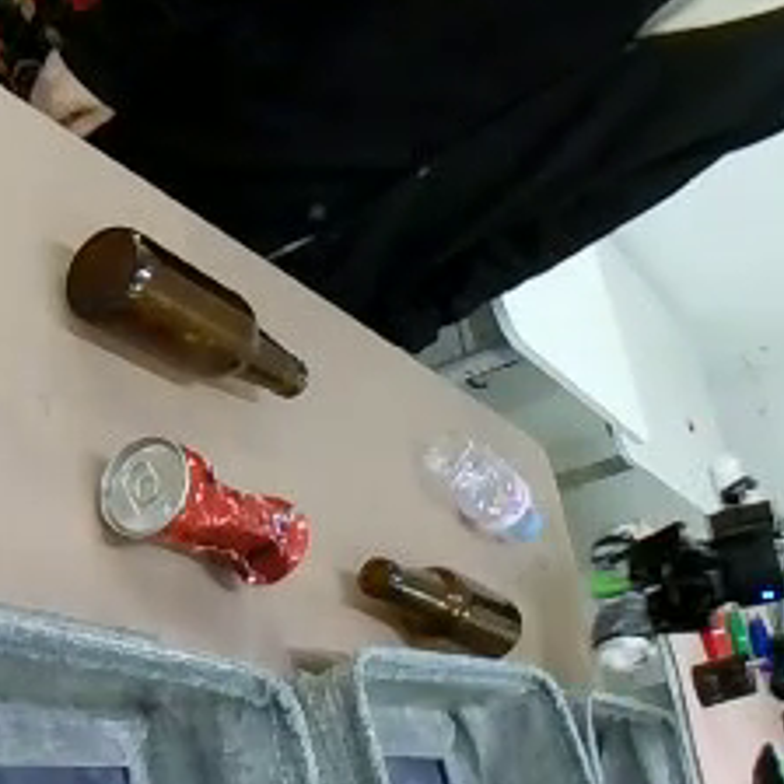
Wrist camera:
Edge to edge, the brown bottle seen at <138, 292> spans 50 mm.
